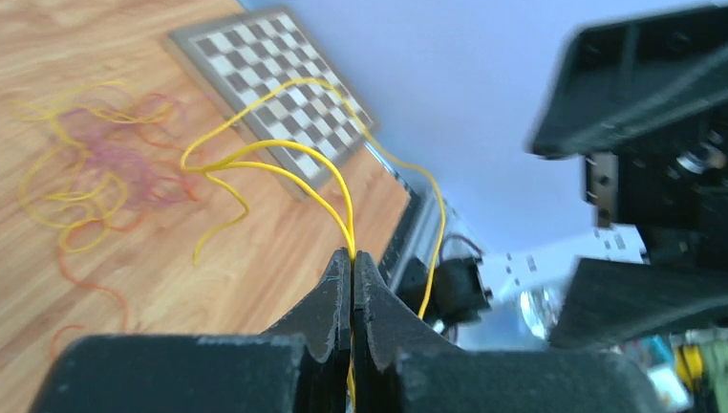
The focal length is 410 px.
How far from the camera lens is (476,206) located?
0.880 meters

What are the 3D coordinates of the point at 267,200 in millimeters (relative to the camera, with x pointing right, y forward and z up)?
(-133, 566, 8)

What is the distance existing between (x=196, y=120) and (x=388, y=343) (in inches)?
21.14

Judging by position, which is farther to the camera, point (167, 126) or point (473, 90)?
point (473, 90)

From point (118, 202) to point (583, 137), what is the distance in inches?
17.32

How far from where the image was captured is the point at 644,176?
0.211 meters

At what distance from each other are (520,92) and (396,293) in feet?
1.324

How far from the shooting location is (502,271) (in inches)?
21.35

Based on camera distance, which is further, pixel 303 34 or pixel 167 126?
pixel 303 34

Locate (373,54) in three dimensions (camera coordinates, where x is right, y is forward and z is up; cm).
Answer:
(1.6, 76.7, 28.2)

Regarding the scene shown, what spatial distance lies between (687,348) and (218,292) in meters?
4.520

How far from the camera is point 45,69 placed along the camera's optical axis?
43.3 centimetres

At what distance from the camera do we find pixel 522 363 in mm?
33

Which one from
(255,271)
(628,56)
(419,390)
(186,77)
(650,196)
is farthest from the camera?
(186,77)

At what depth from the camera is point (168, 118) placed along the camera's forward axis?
513 mm

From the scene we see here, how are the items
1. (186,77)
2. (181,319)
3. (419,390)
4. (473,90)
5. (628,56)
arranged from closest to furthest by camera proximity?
(419,390), (628,56), (181,319), (186,77), (473,90)

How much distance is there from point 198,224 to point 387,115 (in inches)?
18.52

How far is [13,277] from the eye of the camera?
34.0 cm

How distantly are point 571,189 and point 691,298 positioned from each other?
2.158ft

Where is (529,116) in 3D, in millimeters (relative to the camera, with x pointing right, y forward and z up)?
(293, 736, 160)

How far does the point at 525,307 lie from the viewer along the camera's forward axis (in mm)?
909

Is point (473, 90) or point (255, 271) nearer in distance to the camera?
point (255, 271)

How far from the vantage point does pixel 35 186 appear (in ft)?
1.246
